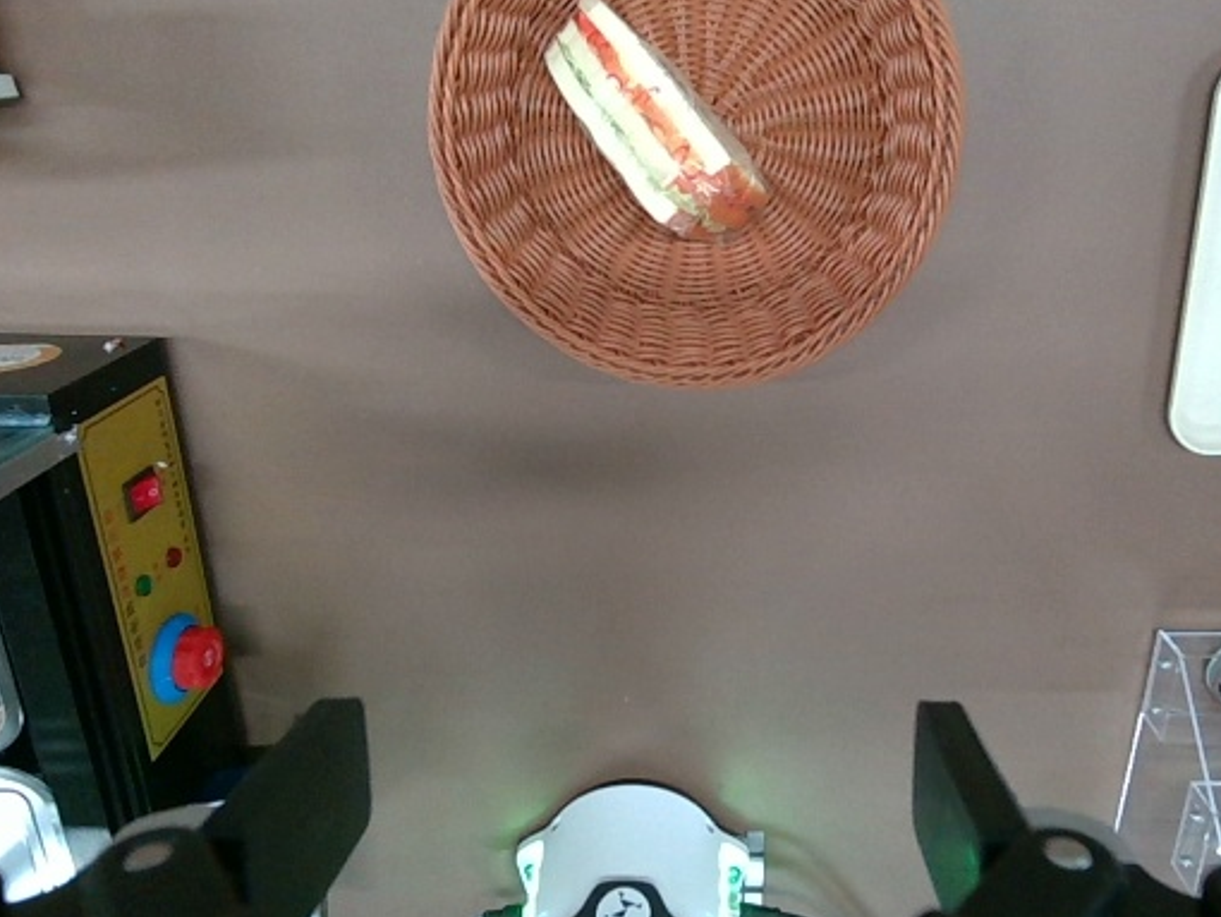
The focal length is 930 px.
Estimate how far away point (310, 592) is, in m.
0.68
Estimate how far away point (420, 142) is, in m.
0.56
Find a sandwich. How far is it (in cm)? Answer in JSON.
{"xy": [652, 118], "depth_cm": 46.3}
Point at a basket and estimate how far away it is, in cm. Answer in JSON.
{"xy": [831, 238], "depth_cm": 57.4}
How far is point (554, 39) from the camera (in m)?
0.53
